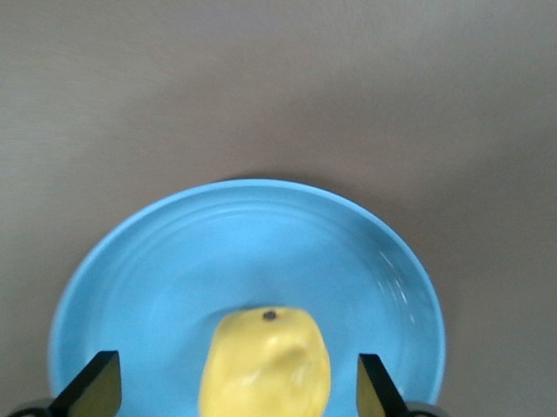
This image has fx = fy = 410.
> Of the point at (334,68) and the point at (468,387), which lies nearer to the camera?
The point at (334,68).
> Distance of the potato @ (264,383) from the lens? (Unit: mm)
178 millimetres.
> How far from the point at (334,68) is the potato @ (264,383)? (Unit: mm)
151 millimetres.
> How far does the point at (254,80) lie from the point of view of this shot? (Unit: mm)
200 millimetres.
